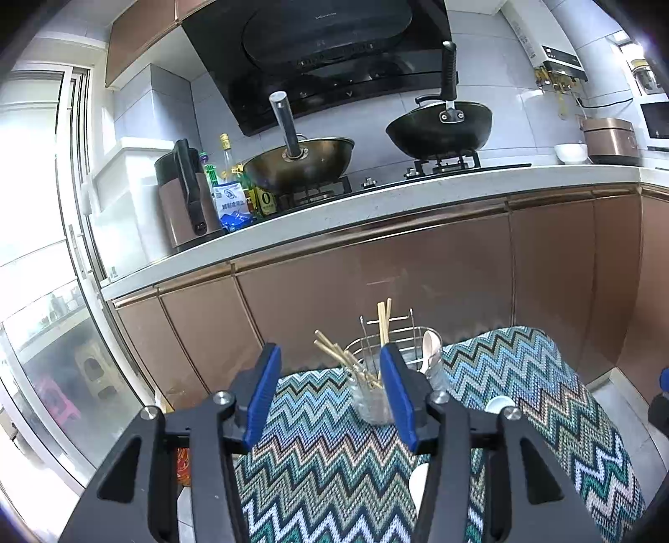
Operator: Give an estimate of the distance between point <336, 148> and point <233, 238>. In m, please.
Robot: Around 0.356 m.
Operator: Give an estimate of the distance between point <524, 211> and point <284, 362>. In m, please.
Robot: Around 0.617 m.
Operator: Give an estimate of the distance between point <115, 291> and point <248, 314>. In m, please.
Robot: Around 0.487 m.
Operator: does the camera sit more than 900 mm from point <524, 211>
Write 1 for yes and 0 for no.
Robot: 0
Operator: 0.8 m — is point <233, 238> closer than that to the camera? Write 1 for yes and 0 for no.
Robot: 1
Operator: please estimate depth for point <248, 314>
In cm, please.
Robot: Around 53.5 cm.
